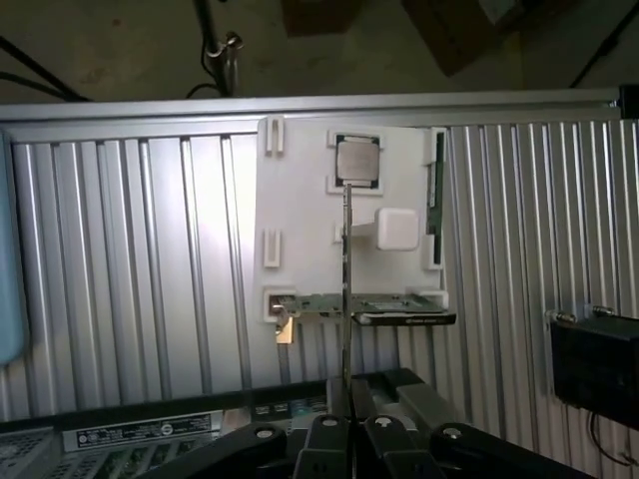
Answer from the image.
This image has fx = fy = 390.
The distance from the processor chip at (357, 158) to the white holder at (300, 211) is 79mm.
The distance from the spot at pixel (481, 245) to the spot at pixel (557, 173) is 130mm.
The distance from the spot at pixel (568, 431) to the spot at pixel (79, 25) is 1513mm.
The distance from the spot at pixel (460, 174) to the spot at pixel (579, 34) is 1048mm.
